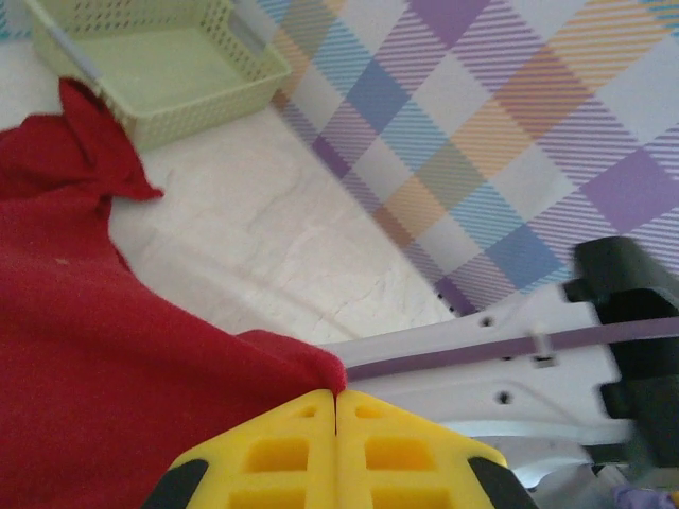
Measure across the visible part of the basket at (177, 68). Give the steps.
Actual span ≈ 30.4 cm
Edge pixels: (58, 74), (288, 74)
Span in the image = 288 - 58 = 230 px
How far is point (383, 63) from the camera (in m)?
0.645
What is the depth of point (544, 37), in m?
0.512
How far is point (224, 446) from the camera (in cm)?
6.6
